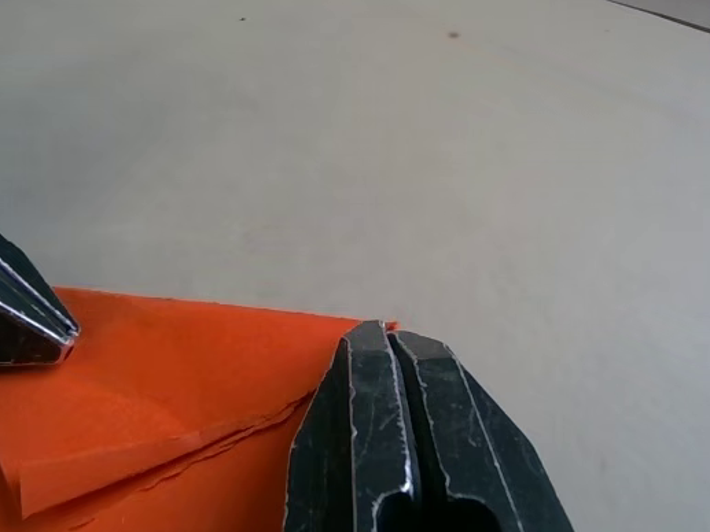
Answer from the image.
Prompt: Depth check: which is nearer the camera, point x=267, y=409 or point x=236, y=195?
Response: point x=267, y=409

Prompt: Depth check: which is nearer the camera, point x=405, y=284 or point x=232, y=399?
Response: point x=232, y=399

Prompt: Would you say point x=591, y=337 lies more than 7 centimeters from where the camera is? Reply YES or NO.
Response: YES.

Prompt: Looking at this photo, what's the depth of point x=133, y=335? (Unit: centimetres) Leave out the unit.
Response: 11.1

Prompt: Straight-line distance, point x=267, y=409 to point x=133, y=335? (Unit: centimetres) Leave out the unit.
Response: 3.5

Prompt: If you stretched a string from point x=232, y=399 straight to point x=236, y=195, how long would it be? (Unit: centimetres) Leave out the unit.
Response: 5.9

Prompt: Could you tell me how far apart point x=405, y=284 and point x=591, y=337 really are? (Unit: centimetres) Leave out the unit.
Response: 4.1

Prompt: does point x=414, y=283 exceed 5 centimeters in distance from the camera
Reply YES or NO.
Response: YES.

